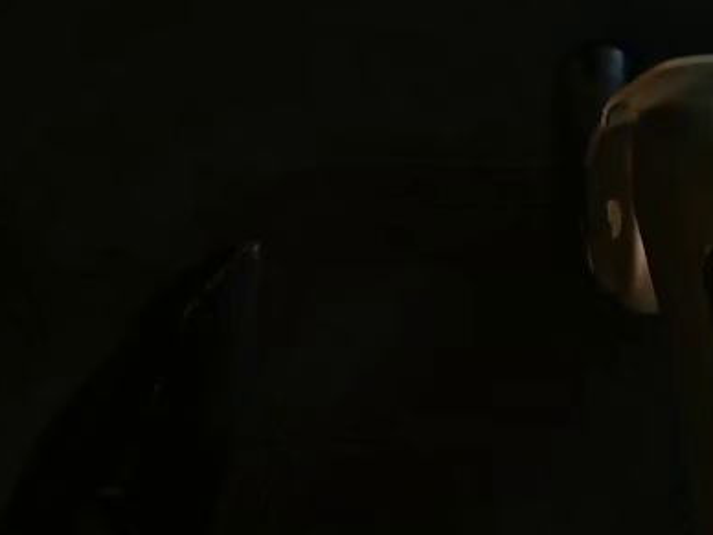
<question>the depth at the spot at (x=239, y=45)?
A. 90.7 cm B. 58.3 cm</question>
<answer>B</answer>
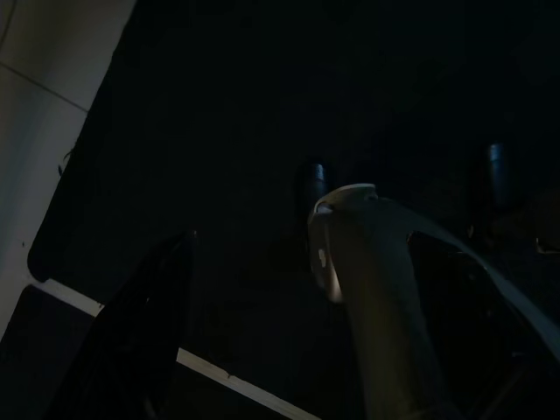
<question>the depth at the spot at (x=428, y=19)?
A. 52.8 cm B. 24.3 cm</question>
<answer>A</answer>
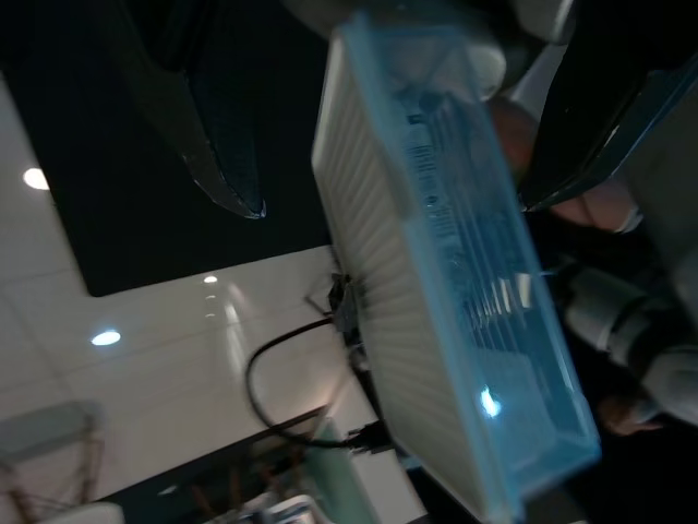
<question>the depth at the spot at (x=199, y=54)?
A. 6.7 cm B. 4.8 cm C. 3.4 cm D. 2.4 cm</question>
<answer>A</answer>
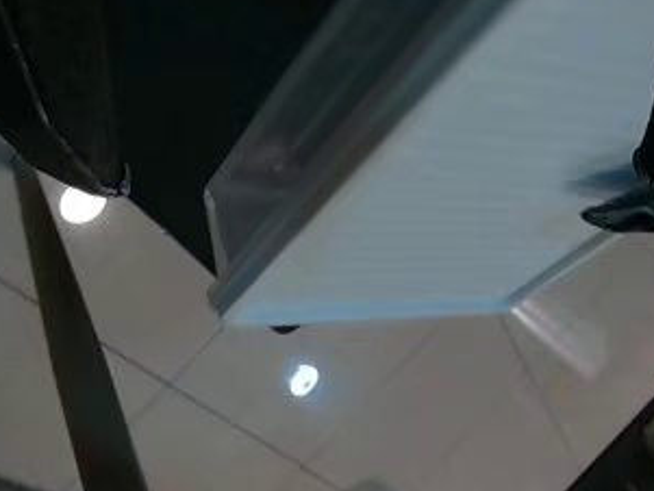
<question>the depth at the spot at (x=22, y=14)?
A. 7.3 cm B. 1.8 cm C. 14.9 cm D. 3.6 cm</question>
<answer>A</answer>
